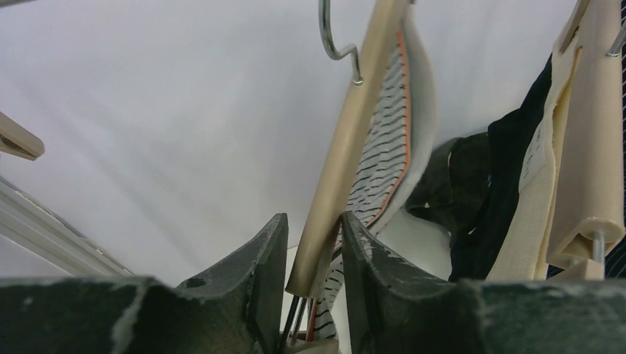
The nearer to the camera, of point column 448, row 221 and the beige waistband at column 533, row 203, is the beige waistband at column 533, row 203.
From the viewpoint of this photo, the grey-white striped shorts at column 387, row 140 is 15.9 cm away.
Point column 613, row 145 has a depth from the camera of 10.8 cm.
The actual distance between the grey-white striped shorts at column 387, row 140 and the beige waistband at column 533, row 203 is close to 7.4 cm.
